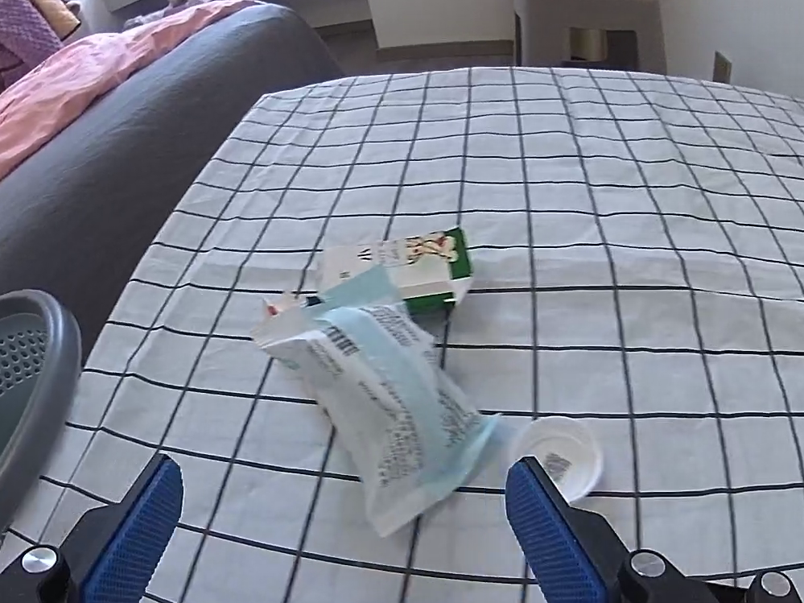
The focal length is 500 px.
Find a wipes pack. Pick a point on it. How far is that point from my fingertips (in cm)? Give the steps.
Where the fingertips would meet: pixel (349, 468), depth ~ 12.9 cm
Wipes pack: pixel (414, 437), depth ~ 18.9 cm
Forward = object depth - fingertip depth = 18.9 - 12.9 = 6.0 cm
Right of the fingertips ~ 2.6 cm
Down from the fingertips ~ 0.5 cm
Distance = sqrt(forward**2 + right**2 + down**2) = sqrt(6.0**2 + 2.6**2 + 0.5**2) = 6.6 cm
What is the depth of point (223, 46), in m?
0.82
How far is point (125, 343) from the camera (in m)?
0.30
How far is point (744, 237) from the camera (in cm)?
24.6
